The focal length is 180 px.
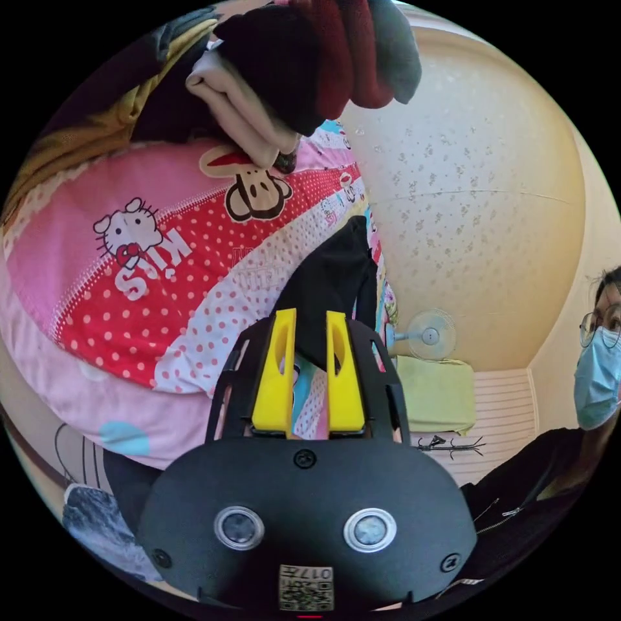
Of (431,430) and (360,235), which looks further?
(431,430)

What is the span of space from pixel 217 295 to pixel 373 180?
1459mm

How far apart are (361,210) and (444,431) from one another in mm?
2583

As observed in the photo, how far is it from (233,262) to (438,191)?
1534 mm

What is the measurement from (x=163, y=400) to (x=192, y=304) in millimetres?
115

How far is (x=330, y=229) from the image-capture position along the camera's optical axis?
0.554 metres

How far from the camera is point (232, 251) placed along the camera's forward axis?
0.251 meters

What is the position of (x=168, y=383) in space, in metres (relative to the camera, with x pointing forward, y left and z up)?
(0.149, 0.153, -0.071)

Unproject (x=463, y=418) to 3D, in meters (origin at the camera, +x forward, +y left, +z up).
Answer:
(1.592, -1.876, -1.273)

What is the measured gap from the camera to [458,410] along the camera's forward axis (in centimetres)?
168.0

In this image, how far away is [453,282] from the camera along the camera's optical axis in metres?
1.436

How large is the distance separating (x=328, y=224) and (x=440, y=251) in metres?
1.322

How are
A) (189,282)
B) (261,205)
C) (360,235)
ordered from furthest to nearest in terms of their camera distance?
(360,235) → (261,205) → (189,282)

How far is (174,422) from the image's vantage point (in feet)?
0.483

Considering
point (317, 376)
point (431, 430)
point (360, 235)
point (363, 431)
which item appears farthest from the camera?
point (431, 430)

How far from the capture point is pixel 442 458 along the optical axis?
5.049 feet

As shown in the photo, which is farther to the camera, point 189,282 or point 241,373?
point 189,282

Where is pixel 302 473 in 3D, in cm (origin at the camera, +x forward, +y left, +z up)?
(4.2, 0.3, -4.7)

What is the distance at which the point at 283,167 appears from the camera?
1.126 feet

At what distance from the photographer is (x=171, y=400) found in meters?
0.150

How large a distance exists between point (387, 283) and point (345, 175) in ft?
3.543

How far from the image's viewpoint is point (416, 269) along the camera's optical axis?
4.944ft

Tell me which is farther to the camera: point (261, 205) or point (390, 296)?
point (390, 296)
